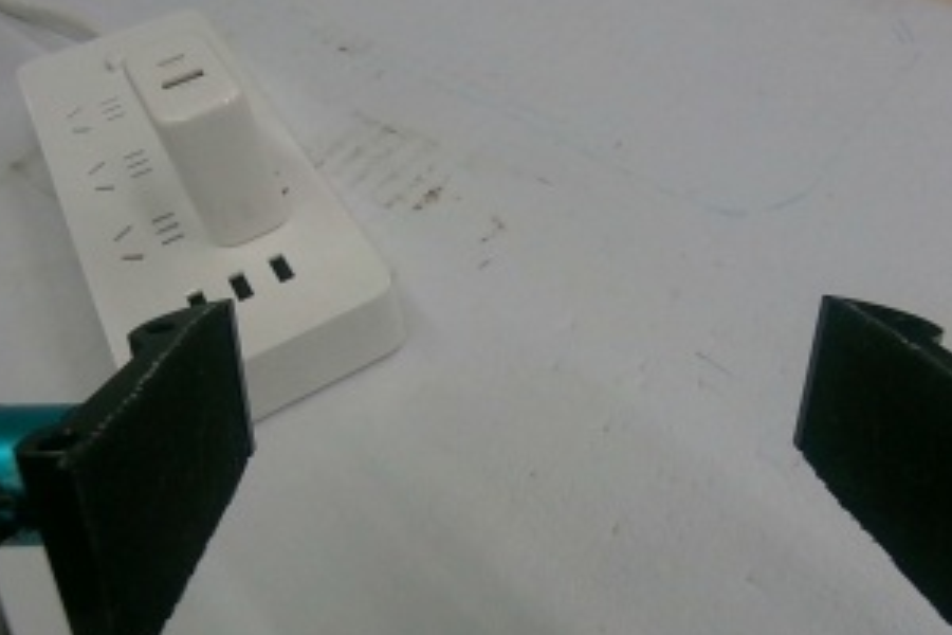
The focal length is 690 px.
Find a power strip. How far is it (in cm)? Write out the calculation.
Location: (303, 293)
Opposite edges: (80, 261), (319, 177)
Size in pixels = √((319 - 80)² + (261 - 177)²) = 253 px
Physical size ≈ 8.5 cm
Distance from the camera = focal length · physical size / size in pixels = 690 · 8.5 / 253 = 23.2 cm
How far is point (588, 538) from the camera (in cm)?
19.7
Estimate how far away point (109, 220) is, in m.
0.24
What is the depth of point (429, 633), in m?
0.18
